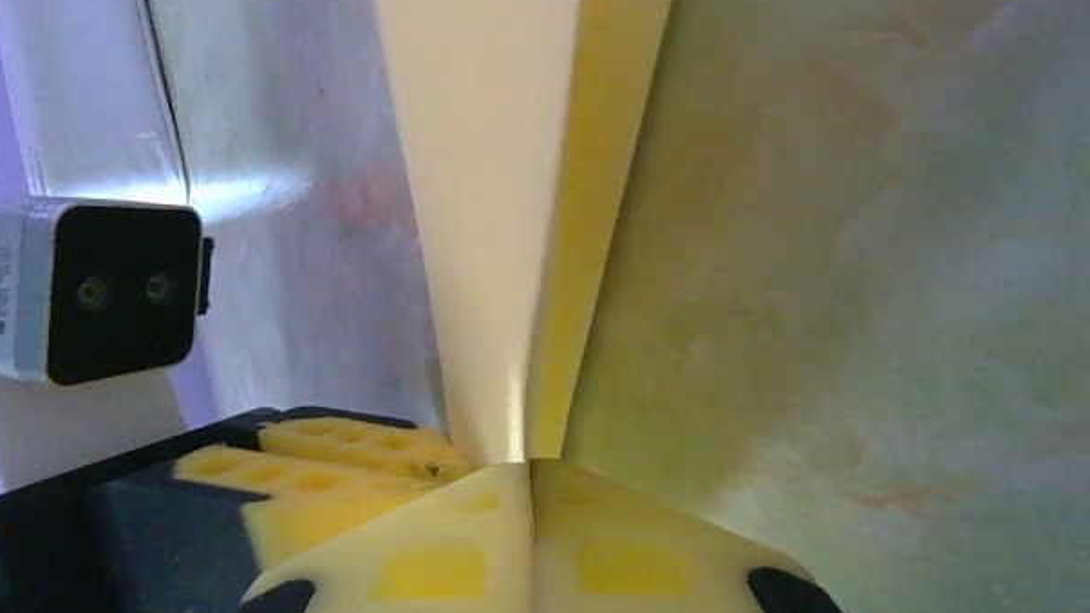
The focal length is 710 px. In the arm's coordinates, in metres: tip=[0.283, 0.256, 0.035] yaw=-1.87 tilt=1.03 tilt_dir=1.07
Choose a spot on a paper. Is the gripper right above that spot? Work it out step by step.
Paper: at (494, 147)
Where the gripper would land: (664, 440)
Gap right in the image ≈ -0.040 m
Gap up in the image ≈ 0.039 m
Image right, in the arm's axes = (cos(yaw), sin(yaw)) = (cos(-1.87), sin(-1.87)) = (-0.295, -0.956)
Image up, in the arm's axes = (-sin(yaw), cos(yaw)) = (0.956, -0.295)
Move = gap right × image right + gap up × image up = -0.040 × (-0.295, -0.956) + 0.039 × (0.956, -0.295) = (0.049, 0.027) m
Goal = tip + move = (0.283, 0.256) + (0.049, 0.027) = (0.332, 0.283) m
Distance to move = √(0.049² + 0.027²) = 0.056 m
Lined up (within 0.02 m)? 0.056 ≥ 0.02, so no
